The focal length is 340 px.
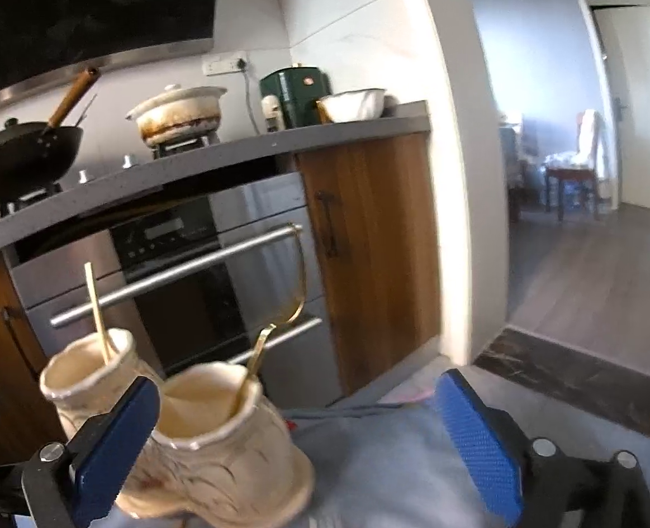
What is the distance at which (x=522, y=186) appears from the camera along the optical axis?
257.8 centimetres

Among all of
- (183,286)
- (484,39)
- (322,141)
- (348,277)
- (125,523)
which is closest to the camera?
(125,523)

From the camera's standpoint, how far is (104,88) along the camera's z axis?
33.70 inches

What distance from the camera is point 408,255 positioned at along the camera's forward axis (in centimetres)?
94.9

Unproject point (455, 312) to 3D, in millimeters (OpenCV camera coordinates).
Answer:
(423, 152, 1048)

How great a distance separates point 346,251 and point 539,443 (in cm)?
74.5

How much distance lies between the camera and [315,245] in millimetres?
749

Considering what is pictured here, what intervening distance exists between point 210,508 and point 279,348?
0.564 metres

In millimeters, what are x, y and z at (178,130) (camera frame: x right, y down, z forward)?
(-341, -322, 722)

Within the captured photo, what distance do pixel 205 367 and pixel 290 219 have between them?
1.647 feet

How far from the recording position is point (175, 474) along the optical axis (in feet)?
0.549

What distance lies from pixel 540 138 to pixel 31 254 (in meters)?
3.626

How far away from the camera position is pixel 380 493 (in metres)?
0.221

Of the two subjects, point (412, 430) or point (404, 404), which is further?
point (404, 404)

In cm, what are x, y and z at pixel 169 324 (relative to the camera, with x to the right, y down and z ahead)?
(-28.7, 11.0, 58.5)

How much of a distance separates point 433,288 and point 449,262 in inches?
3.80

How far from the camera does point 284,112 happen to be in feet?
3.459

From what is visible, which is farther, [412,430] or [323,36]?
[323,36]

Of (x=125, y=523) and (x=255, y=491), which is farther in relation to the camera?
(x=125, y=523)

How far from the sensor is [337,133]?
2.318 feet

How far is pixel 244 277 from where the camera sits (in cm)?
66.3

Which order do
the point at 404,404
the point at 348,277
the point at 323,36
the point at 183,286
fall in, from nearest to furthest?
the point at 404,404 → the point at 183,286 → the point at 348,277 → the point at 323,36

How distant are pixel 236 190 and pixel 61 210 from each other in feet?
1.052
